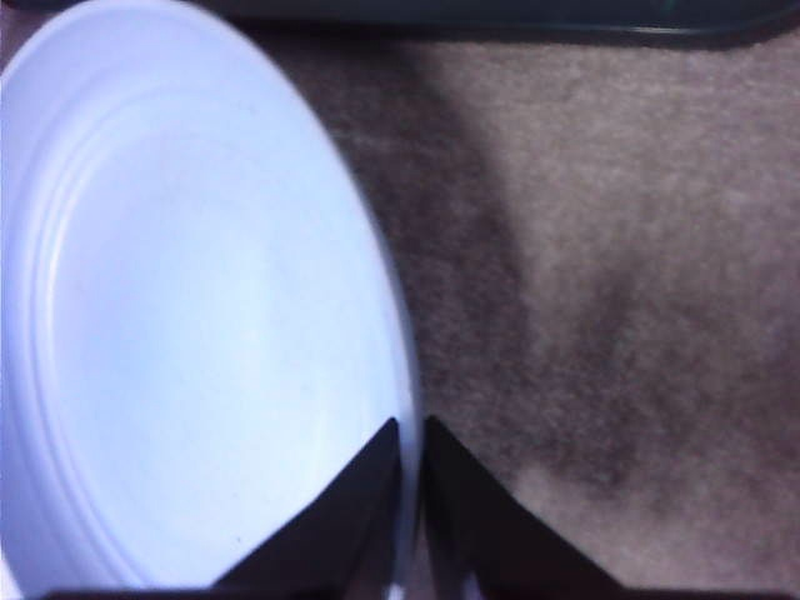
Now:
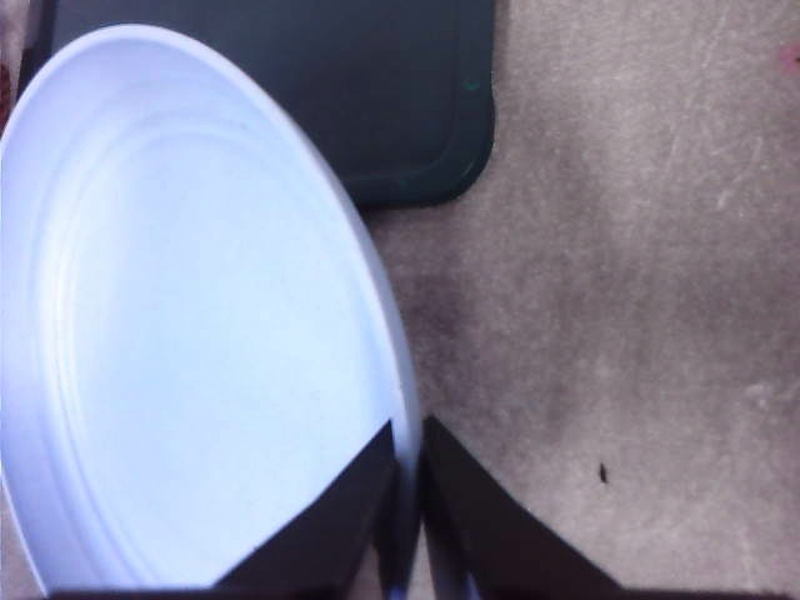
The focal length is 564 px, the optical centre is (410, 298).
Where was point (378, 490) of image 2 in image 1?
on the gripper
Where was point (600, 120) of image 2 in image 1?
out of view
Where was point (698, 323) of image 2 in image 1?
out of view
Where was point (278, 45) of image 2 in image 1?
out of view
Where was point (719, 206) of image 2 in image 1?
out of view
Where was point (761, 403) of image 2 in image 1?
out of view
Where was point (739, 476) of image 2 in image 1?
out of view
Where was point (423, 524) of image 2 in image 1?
on the gripper
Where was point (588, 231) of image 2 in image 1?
out of view
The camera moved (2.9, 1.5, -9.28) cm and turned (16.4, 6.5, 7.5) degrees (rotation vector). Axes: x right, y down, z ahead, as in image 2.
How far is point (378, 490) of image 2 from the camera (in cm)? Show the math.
In image 1: it moves with the camera, so can't triangulate
Depth by eye ≈ 8.8 cm
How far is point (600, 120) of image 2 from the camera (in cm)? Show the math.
In image 1: out of view, so can't triangulate
Depth by eye ≈ 18.5 cm
